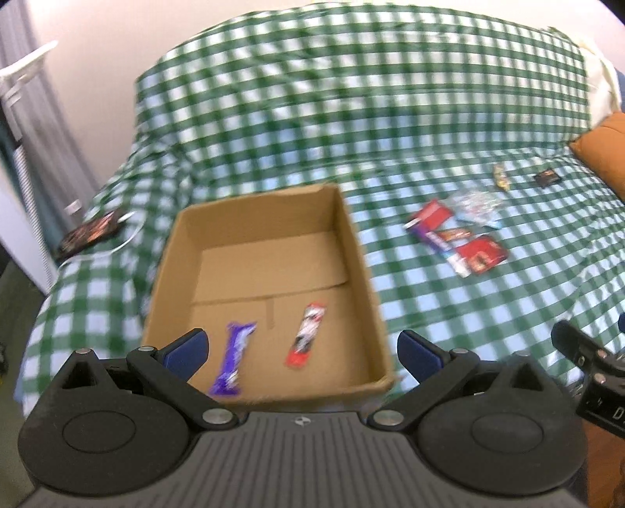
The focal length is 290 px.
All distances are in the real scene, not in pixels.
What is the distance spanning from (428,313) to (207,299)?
0.36 m

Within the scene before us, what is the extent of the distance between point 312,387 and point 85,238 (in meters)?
0.45

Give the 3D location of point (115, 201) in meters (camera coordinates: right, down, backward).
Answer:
(-0.389, -0.120, -0.497)

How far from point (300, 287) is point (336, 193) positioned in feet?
0.55

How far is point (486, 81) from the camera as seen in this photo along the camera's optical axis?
571mm

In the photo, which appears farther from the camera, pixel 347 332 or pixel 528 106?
pixel 528 106

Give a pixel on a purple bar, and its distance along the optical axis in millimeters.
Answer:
[233, 358], 365 millimeters

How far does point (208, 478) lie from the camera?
0.128ft

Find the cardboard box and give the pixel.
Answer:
(363, 250)

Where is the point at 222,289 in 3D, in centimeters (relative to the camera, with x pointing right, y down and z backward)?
(-14.0, 5.0, -48.2)

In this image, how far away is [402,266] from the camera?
0.50 meters

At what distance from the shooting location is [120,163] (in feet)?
2.85

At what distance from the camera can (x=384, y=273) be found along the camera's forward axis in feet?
1.64

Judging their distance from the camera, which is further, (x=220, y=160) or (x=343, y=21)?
(x=220, y=160)

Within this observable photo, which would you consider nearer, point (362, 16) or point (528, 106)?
point (362, 16)

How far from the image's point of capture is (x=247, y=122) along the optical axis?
0.64 m

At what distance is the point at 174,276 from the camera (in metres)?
0.42

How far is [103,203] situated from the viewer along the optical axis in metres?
0.50

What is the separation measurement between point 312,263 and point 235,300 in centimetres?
14.3
